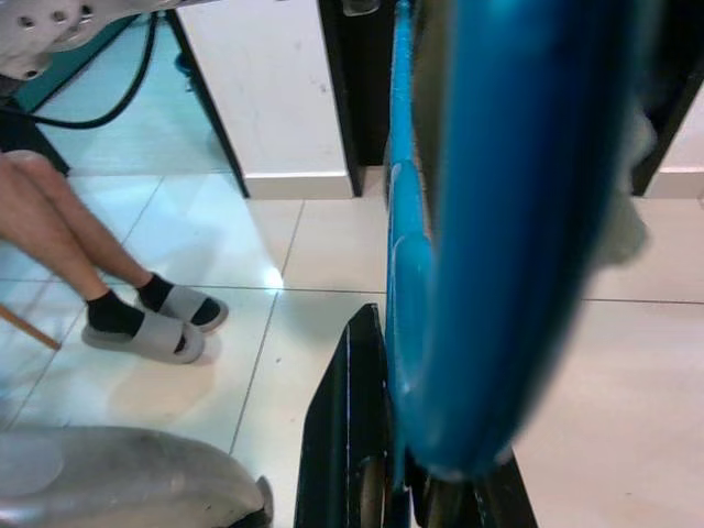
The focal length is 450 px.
### does pixel column 516, row 492 sit closer to the lens than pixel column 222, row 120 does
Yep.

### Determine whether pixel column 251, row 45 or pixel column 545, row 319 is closer to the camera.
Pixel column 545, row 319.

### What depth does the camera see pixel column 101, row 339 at? Roughly is fine.
96 centimetres.

### distance camera pixel column 53, row 359
Roughly is fine.
107 centimetres.

### From where this photo was taken, how far away is pixel column 398, row 488? Roughly is fine.
8 centimetres.

